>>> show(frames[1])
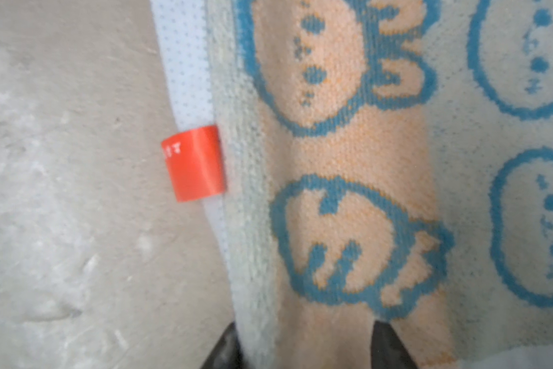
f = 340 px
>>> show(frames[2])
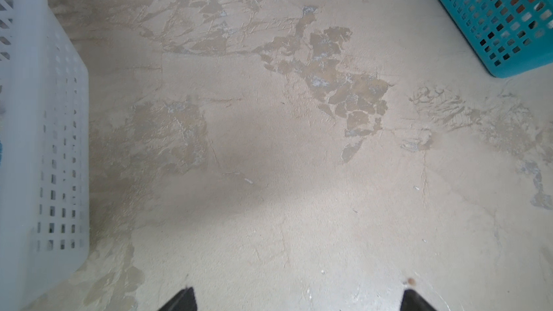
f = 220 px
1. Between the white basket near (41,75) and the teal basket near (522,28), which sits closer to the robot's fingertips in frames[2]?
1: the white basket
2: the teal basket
1: the white basket
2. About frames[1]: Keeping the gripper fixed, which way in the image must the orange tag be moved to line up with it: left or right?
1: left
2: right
2: right
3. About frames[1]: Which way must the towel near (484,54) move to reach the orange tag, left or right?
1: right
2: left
2: left
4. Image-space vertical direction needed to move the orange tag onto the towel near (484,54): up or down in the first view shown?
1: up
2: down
1: up
